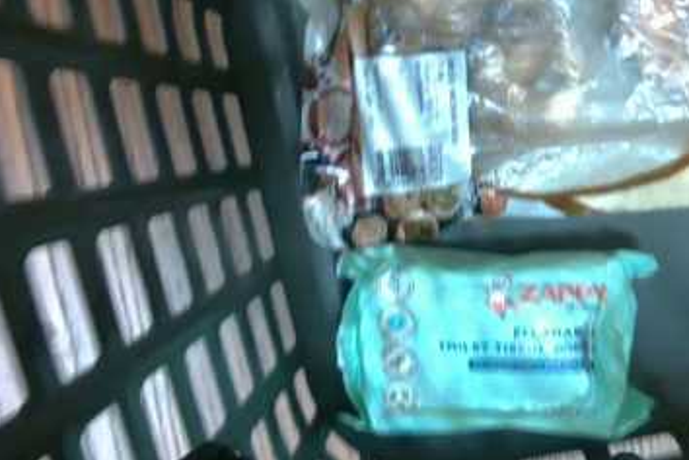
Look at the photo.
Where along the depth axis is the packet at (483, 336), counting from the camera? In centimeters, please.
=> Close to 24.1 cm.
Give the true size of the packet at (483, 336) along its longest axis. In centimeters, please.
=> close to 11.5 cm
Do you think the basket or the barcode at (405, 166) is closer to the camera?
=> The basket is nearer the lens.
